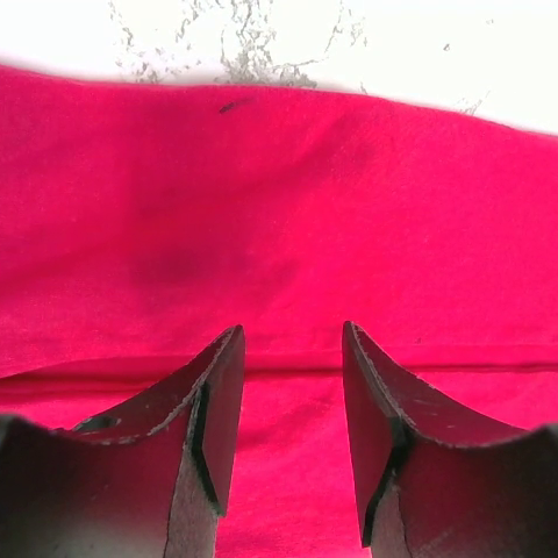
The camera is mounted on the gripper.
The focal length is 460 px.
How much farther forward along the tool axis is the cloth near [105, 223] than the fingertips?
32 millimeters
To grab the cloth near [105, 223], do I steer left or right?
left
